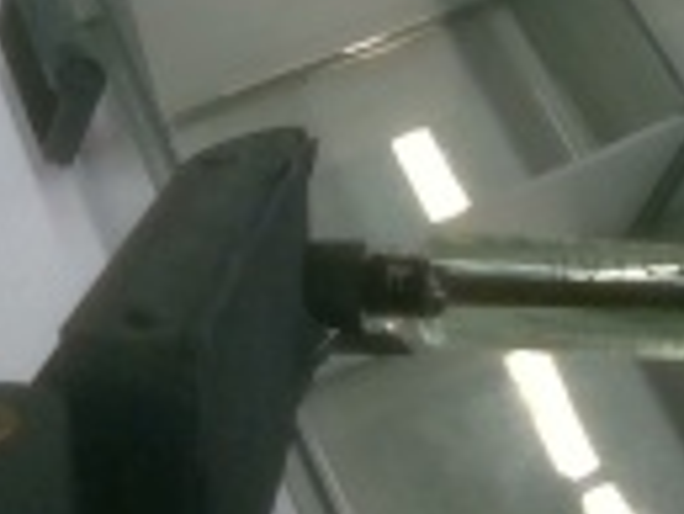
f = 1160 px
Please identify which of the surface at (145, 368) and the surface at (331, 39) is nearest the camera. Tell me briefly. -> The surface at (145, 368), by the look of it.
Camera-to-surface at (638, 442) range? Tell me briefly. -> Close to 0.171 m.
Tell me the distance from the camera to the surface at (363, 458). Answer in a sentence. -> I'd say 0.171 m.
